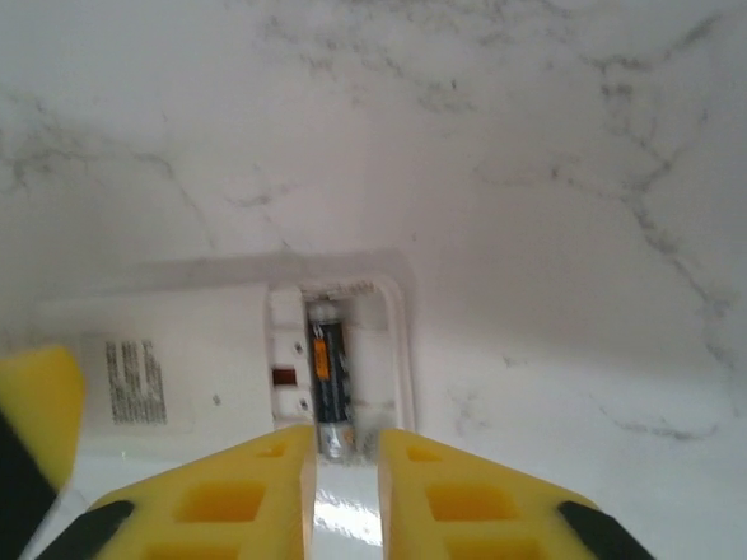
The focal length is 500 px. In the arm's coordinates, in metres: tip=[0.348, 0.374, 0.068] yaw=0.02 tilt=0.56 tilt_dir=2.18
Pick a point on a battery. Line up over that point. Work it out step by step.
Battery: pixel (326, 331)
Going straight down, the gripper lands at: (409, 390)
Offset right in the picture ≈ -0.020 m
Offset up in the picture ≈ 0.017 m
Picture right, in the arm's axes = (cos(yaw), sin(yaw)) = (cos(0.02), sin(0.02)) = (1.000, 0.020)
Picture up, in the arm's axes = (-sin(yaw), cos(yaw)) = (-0.020, 1.000)
Move = offset right × picture right + offset up × picture up = -0.020 × (1.000, 0.020) + 0.017 × (-0.020, 1.000) = (-0.020, 0.017) m
New position = tip + move = (0.348, 0.374) + (-0.020, 0.017) = (0.328, 0.391) m
Distance to move = √((-0.020)² + 0.017²) = 0.026 m
Lined up already (within 0.02 m)? 0.026 ≥ 0.02, so no
